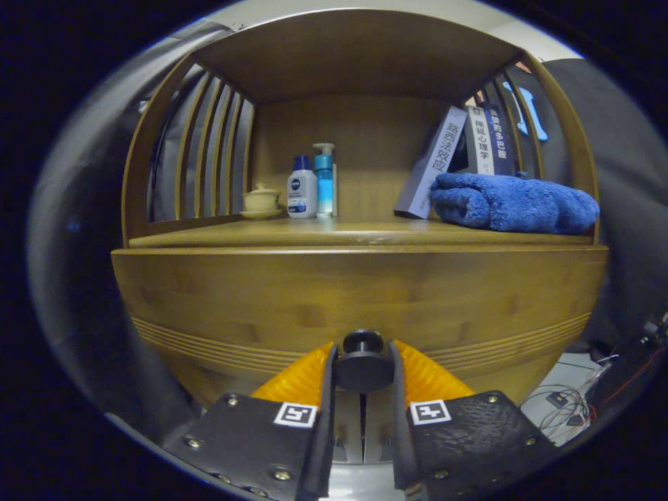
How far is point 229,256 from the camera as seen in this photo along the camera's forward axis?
15.8cm

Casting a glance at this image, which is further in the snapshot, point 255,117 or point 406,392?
point 255,117

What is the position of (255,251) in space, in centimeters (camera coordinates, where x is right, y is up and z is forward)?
(-5.6, 0.0, 15.6)

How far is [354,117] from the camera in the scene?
0.466 meters

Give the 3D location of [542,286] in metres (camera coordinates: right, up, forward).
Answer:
(0.179, -0.034, 0.134)

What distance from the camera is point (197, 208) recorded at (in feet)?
1.098

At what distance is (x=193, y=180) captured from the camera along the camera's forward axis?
317 mm

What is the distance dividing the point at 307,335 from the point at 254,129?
569mm

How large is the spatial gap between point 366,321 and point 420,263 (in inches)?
2.35

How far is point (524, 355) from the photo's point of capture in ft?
0.461

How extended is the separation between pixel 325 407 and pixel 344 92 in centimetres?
64.7

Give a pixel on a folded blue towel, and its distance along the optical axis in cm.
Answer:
[513, 204], 14.0 cm

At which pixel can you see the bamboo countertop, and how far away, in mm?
(332, 233), 160 mm

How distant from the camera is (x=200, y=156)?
0.312 m

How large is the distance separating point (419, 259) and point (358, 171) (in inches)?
16.21

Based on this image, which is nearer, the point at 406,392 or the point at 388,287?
the point at 406,392

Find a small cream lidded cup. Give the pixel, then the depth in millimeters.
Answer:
(261, 200), 424 millimeters

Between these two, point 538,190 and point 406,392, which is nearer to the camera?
point 406,392

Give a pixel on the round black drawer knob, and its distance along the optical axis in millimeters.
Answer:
(362, 362), 107 millimeters

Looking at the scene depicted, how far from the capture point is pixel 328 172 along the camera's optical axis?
42.8 centimetres

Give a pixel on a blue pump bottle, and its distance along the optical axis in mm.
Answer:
[325,179], 432 mm

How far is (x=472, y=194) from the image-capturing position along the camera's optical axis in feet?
0.557
